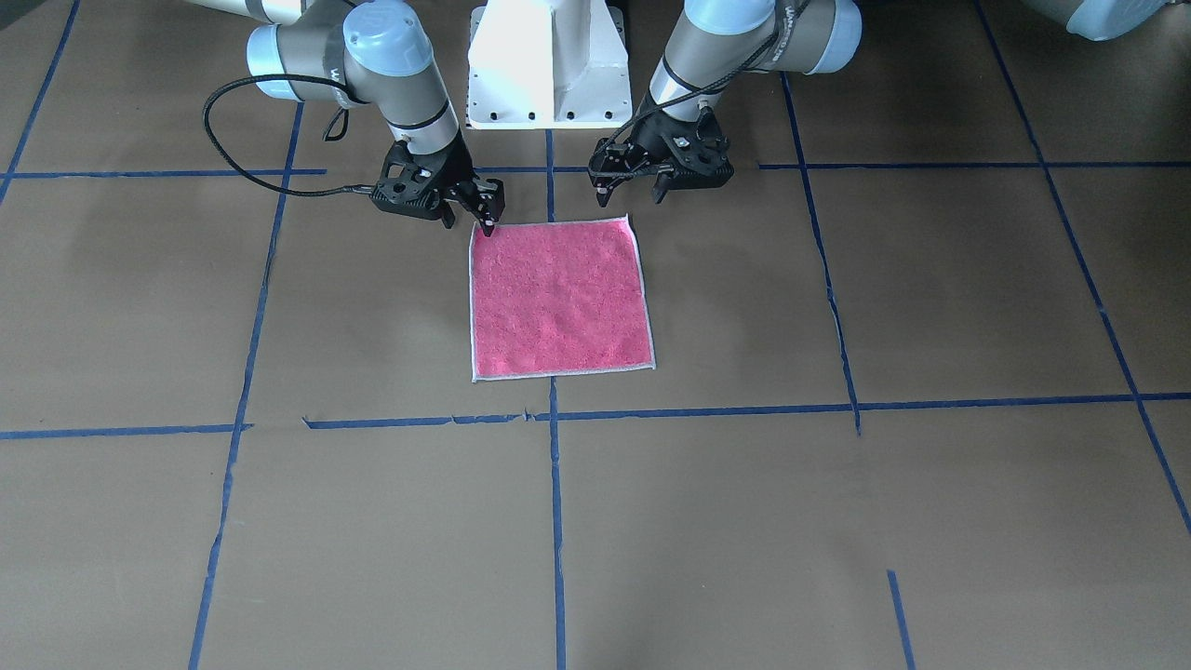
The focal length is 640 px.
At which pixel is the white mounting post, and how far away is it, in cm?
(531, 63), 100.4 cm
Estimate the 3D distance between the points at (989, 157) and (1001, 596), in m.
0.686
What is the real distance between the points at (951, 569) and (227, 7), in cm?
110.0
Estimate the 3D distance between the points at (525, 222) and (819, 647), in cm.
67.5
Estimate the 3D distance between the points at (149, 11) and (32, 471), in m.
0.784
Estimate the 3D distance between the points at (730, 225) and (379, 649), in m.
0.729
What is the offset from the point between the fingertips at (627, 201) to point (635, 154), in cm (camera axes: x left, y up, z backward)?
-0.4, 3.4, 9.8
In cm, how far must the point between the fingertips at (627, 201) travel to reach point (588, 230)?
10.5
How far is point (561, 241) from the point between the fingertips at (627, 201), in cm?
12.6
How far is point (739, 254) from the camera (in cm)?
95.6
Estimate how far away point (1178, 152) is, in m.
1.072
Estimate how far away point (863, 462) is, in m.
0.828
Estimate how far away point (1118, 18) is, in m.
0.713
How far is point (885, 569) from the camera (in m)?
0.775
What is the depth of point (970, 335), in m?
0.916
